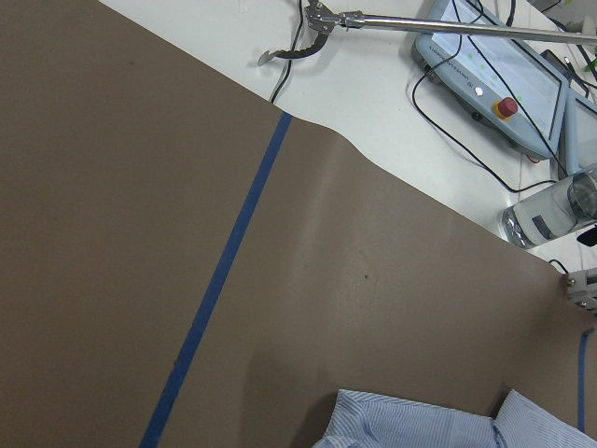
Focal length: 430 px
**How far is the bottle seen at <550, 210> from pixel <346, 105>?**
around 30.5 cm

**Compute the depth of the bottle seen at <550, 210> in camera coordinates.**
around 57.6 cm

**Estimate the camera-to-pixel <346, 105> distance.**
around 58.6 cm

